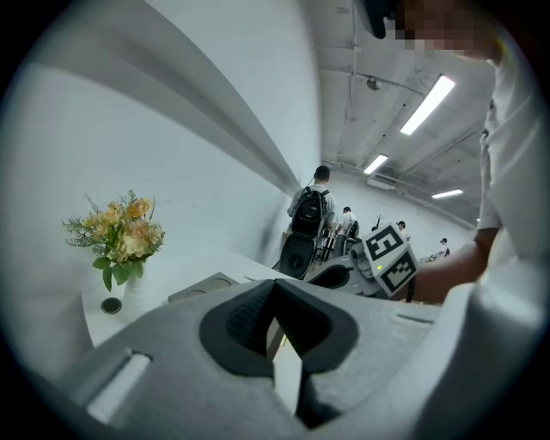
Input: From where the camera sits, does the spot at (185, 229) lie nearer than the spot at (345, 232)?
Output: yep
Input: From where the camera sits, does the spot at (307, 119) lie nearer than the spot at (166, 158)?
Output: nope
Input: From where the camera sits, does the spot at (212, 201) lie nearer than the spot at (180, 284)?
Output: nope
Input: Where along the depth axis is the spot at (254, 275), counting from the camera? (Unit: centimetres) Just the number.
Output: 64.7
